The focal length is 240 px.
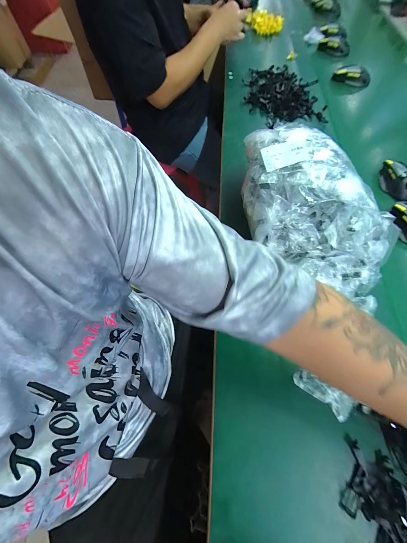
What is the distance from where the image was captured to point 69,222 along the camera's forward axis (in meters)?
0.147

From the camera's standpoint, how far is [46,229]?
14.5cm

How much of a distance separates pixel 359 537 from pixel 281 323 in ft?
0.962

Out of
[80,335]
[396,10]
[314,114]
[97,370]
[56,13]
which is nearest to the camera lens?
[80,335]

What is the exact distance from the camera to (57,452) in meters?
0.222

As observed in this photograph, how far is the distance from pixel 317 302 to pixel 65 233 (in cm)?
21.6

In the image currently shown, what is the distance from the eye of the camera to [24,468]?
0.196m

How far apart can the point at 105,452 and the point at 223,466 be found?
15.7cm

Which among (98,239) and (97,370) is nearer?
(98,239)

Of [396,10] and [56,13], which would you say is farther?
[56,13]

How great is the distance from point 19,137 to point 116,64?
810 millimetres

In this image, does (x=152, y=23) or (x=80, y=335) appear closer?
(x=80, y=335)

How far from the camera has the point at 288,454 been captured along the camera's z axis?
0.333 meters

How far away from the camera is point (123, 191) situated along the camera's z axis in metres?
0.164

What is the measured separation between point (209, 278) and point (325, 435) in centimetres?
31.0

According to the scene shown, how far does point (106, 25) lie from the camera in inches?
24.70

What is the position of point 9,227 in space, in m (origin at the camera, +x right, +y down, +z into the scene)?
(-0.111, -0.025, 0.137)

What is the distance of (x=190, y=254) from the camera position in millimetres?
192

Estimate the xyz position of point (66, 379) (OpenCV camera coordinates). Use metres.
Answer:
(-0.115, 0.090, 0.201)

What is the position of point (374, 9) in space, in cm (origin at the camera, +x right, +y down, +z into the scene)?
(67.9, -104.1, 95.0)

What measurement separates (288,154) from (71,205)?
375 millimetres

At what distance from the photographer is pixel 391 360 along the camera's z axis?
216 mm

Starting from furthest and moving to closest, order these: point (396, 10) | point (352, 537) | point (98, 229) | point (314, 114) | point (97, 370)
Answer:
point (396, 10), point (314, 114), point (352, 537), point (97, 370), point (98, 229)
